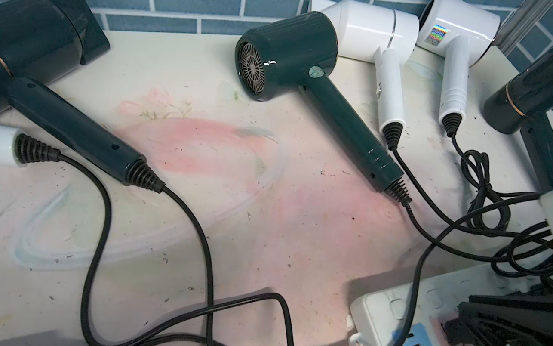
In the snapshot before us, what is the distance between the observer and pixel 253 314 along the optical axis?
23.6 cm

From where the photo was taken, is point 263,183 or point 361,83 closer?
point 263,183

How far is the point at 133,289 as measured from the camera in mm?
227

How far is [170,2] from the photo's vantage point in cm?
41.1

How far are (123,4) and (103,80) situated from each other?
0.12 metres

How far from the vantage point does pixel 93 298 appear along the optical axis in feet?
0.71

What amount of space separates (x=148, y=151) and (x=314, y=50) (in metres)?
0.22

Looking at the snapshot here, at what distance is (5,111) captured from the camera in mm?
287

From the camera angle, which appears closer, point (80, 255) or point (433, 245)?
point (80, 255)

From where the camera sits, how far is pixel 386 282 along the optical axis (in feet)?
0.92

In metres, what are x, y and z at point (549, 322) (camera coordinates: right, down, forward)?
(0.156, 0.079, 0.155)

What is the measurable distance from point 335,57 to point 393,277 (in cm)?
25.2

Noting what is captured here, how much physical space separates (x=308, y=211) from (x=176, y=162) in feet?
0.48

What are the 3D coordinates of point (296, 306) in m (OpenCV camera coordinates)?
(0.017, 0.113, 0.247)

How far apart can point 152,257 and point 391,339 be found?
212 mm

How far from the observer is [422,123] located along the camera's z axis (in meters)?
0.43

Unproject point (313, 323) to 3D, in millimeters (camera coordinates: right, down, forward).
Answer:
(33, 126, 242)

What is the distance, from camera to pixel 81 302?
8.35 inches

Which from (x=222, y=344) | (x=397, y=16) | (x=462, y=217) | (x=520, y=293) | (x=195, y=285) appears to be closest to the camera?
(x=222, y=344)

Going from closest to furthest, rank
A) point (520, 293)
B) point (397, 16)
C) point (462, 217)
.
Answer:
1. point (520, 293)
2. point (462, 217)
3. point (397, 16)

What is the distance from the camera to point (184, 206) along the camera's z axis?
0.27m

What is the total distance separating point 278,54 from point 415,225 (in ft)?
0.77

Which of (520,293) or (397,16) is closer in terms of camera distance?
(520,293)
